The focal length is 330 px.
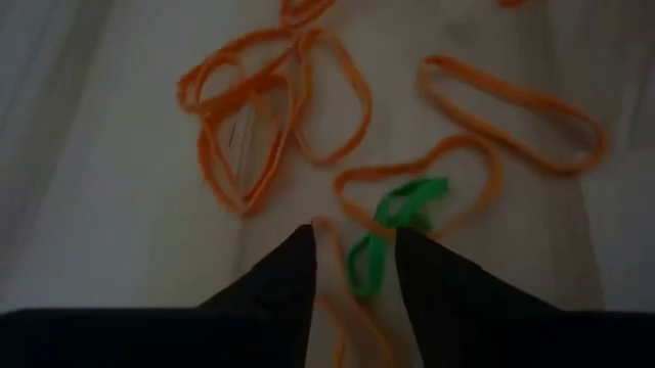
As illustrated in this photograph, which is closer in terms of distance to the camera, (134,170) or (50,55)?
(134,170)

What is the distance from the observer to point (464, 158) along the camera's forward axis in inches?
5.45

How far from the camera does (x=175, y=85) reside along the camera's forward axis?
0.593 ft

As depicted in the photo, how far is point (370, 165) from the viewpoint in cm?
14.5

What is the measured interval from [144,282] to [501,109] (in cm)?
17.4

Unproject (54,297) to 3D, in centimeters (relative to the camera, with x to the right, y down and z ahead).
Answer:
(-12.6, 5.1, 15.1)

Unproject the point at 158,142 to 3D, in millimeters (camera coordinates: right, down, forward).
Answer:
(-88, -23, 170)

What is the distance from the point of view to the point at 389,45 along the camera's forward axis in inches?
6.46

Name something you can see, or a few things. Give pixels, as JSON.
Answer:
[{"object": "small green rubber band", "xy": [377, 259]}]

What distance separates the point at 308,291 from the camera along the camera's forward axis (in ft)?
0.288

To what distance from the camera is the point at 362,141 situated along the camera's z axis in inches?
5.88

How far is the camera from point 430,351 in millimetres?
81

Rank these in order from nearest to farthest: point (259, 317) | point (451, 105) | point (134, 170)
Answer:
point (259, 317) → point (451, 105) → point (134, 170)

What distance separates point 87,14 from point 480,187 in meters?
0.260

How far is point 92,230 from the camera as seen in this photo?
0.159 meters

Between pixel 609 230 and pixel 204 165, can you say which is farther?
pixel 204 165

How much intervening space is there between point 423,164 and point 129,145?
14.8 cm

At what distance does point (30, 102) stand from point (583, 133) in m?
0.291
